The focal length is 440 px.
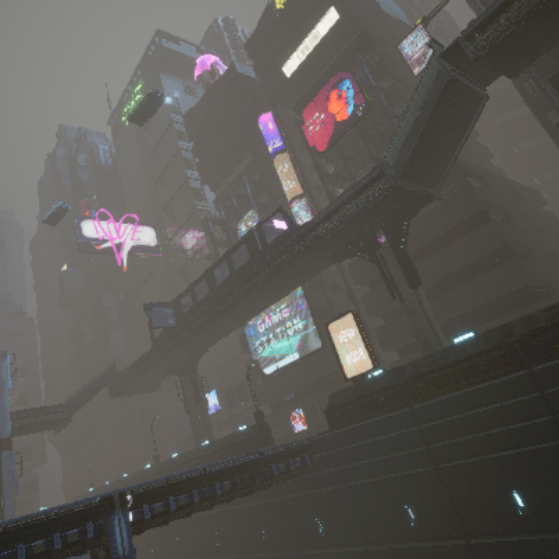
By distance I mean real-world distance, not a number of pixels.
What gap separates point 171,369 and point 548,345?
36.7m

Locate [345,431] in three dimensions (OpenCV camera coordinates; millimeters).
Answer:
(3638, 8681, 26608)

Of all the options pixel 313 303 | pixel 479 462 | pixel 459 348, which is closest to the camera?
pixel 479 462

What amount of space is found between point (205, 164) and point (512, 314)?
130 ft

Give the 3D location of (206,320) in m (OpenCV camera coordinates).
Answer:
(-6.53, 3.49, 38.59)

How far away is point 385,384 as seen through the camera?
83.4 feet

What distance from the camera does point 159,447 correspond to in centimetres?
7436

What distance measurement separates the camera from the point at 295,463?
27138mm

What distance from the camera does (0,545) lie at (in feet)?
53.6

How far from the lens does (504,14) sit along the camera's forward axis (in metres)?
21.4

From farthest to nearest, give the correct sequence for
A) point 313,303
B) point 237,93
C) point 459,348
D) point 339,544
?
point 237,93
point 313,303
point 339,544
point 459,348

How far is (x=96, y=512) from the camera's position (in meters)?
18.8

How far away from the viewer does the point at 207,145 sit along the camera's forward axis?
57.1 metres

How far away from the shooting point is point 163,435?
75.3 meters

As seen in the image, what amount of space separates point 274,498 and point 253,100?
1621 inches

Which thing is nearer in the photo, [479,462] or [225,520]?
[479,462]

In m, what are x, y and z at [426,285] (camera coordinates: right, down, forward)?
(11.13, 0.36, 35.85)

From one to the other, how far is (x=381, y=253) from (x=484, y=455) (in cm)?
1212

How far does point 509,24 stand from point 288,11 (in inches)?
1271

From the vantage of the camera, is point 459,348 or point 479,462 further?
point 459,348

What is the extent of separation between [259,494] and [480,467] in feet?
52.9

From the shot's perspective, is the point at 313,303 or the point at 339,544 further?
the point at 313,303

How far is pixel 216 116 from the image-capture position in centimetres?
5508
